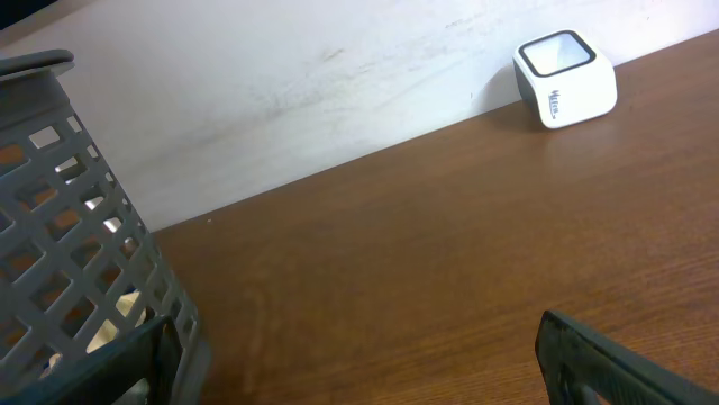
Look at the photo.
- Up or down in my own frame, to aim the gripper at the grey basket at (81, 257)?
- Move the gripper down.
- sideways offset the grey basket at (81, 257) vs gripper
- Maybe 7.2 inches left.
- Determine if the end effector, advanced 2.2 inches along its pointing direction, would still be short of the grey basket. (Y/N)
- Y.
